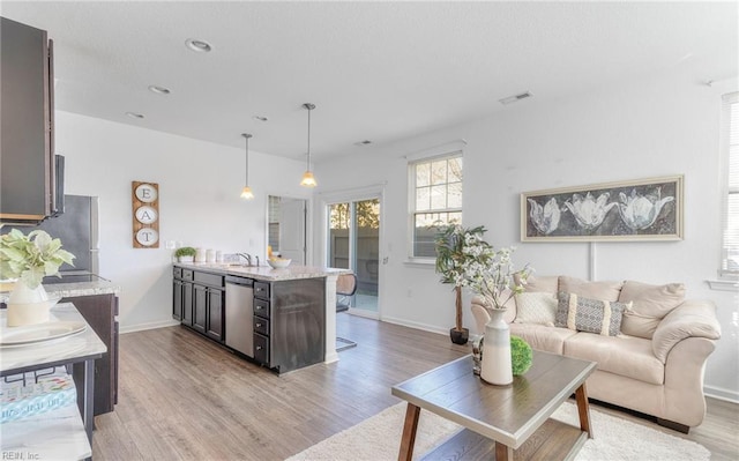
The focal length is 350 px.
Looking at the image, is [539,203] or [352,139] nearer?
[539,203]

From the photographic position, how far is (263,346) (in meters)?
3.27

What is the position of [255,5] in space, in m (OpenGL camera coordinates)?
(-0.73, 1.44, -2.24)

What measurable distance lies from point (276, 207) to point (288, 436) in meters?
4.58

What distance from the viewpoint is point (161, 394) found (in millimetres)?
2793

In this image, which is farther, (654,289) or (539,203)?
(539,203)

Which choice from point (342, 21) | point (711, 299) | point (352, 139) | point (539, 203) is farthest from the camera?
point (352, 139)

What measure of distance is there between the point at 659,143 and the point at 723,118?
42cm

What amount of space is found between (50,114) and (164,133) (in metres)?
3.37

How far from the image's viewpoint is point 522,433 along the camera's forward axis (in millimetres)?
1383

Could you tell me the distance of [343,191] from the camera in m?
6.06

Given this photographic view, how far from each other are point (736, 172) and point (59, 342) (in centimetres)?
442

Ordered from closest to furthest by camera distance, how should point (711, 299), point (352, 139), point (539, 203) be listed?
point (711, 299) < point (539, 203) < point (352, 139)

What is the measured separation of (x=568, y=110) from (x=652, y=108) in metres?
0.70

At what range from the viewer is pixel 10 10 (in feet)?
7.55

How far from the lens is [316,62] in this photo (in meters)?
2.94

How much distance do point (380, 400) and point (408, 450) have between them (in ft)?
3.20

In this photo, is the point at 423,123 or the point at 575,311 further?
the point at 423,123

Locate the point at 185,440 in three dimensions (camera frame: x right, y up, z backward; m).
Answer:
(-1.14, -1.31, -2.17)

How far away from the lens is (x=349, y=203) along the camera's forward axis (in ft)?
20.0

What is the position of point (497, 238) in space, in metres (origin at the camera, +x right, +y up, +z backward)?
(1.52, -0.10, -4.16)

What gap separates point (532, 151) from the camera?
391 cm

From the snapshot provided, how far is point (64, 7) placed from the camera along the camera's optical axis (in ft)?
7.39
